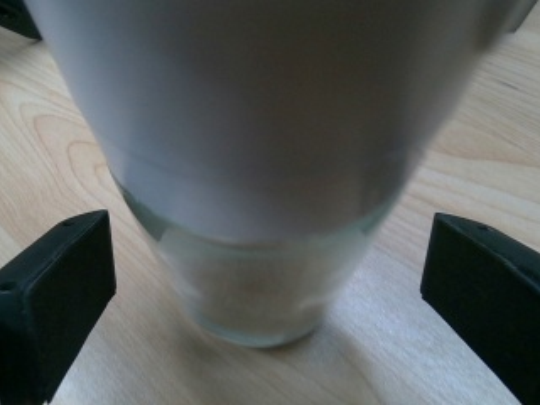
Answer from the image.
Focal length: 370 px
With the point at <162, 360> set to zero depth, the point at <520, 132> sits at 2.8 in.
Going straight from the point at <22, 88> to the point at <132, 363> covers 5.5 in.
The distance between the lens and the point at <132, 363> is 4.5 in.
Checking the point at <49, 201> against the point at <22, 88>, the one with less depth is the point at <49, 201>.
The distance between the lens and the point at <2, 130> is 5.9 in.
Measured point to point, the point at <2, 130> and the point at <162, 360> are 4.8 in apart.
